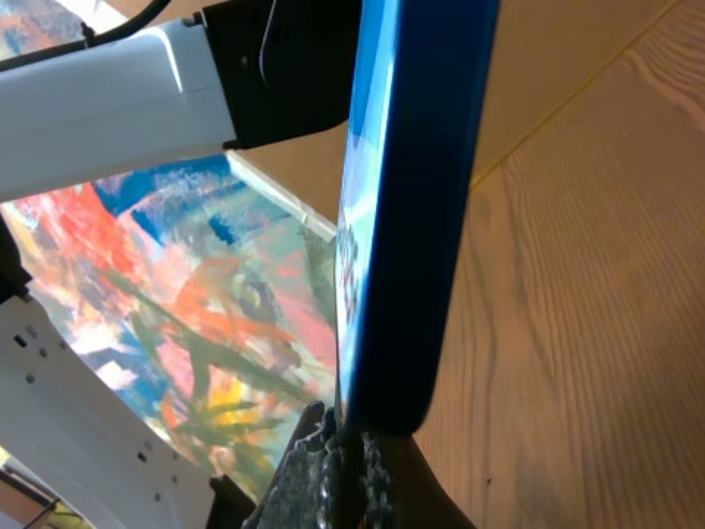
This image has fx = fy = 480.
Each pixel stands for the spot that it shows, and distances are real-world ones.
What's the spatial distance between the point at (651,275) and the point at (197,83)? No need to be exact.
Roughly 329 millimeters.
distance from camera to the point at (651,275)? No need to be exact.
Roughly 347 millimeters.
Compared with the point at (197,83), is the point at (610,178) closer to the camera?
No.
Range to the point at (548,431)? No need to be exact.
Roughly 340 millimeters.
